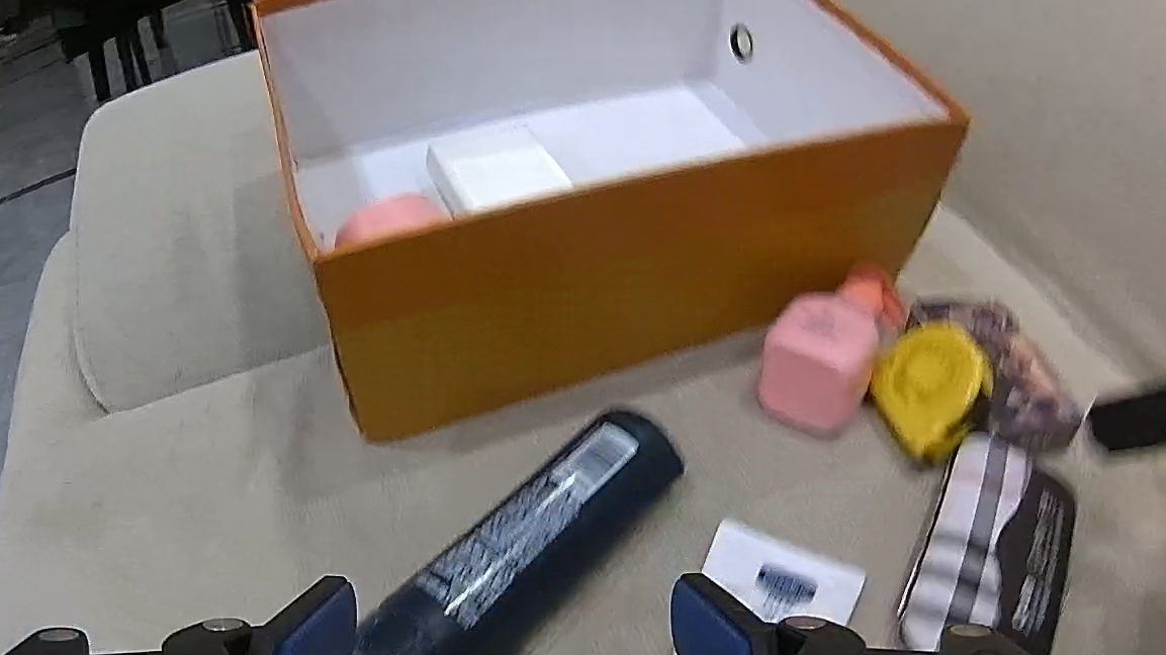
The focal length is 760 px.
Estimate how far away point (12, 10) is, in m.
4.09
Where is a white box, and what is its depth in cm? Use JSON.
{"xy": [498, 173], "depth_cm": 37.1}
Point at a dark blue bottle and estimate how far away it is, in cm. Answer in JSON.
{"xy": [521, 563], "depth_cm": 23.5}
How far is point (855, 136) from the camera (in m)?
0.26
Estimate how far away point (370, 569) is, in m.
0.27
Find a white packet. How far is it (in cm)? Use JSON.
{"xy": [815, 588], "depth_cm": 23.8}
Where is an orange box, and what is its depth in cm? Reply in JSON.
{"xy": [610, 302], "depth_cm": 29.2}
